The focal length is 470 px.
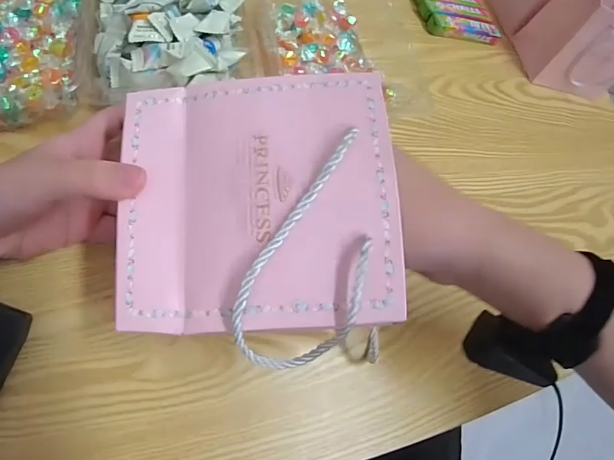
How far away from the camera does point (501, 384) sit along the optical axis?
0.355 m

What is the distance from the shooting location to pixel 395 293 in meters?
0.216

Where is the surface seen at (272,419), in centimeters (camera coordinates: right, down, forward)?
(-2.1, 12.4, 28.9)

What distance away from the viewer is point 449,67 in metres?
0.467

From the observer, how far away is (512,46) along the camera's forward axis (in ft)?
1.681

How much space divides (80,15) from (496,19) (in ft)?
1.567

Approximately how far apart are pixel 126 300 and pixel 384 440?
20.9 cm

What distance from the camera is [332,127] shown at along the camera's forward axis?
23.7 centimetres

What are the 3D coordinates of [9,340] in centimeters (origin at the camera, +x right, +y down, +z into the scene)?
(-17.3, 6.2, 22.8)

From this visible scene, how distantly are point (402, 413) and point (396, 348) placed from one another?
0.049 metres

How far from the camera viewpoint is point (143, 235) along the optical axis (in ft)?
0.757

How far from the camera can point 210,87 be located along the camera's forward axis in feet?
0.830

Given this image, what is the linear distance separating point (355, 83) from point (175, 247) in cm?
13.0

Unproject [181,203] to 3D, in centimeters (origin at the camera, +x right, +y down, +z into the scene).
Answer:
(-6.5, -1.5, 23.9)

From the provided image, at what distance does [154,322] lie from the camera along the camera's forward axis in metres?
0.221

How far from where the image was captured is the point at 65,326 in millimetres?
269
